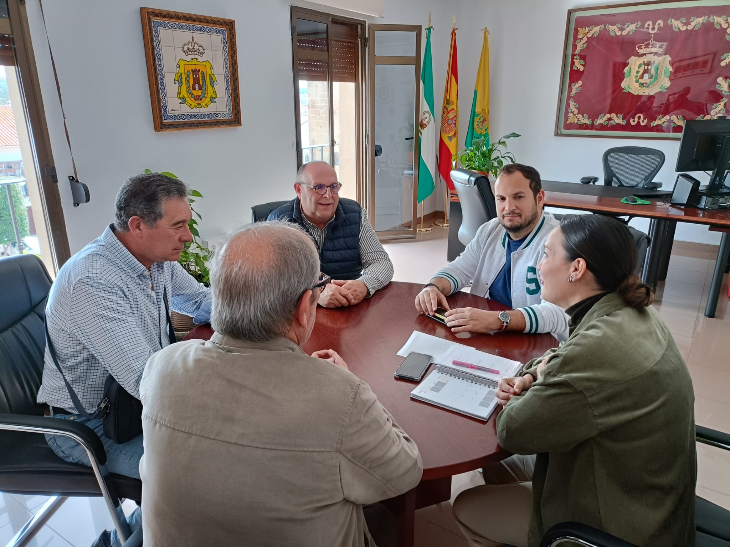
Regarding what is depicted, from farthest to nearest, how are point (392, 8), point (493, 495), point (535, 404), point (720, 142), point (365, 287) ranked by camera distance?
point (392, 8) → point (720, 142) → point (365, 287) → point (493, 495) → point (535, 404)

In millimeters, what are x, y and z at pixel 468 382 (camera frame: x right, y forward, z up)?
(284, 1367, -298)

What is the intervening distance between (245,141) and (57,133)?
1.42 m

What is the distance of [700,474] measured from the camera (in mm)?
2061

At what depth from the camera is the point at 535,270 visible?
76.6 inches

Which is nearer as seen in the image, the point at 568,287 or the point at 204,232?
the point at 568,287

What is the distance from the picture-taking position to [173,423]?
0.82m

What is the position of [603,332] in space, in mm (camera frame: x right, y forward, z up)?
(500, 1048, -124)

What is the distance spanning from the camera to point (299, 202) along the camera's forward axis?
7.73 ft

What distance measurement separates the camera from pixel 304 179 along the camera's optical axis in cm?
224

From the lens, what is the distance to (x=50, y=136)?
2695mm

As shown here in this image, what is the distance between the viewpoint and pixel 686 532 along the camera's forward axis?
1109 millimetres

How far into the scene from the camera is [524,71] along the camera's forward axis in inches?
223

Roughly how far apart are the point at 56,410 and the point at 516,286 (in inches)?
65.6

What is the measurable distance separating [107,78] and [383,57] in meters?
2.92

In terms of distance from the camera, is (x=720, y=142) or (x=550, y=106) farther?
(x=550, y=106)

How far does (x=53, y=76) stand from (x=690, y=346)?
4039 millimetres

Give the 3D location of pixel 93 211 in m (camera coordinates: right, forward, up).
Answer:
(-1.62, 2.97, 0.37)

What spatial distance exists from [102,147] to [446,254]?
10.5 feet

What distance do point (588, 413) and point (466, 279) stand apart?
1.16m

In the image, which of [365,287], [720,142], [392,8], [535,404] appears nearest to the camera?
[535,404]

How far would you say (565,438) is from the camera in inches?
40.8
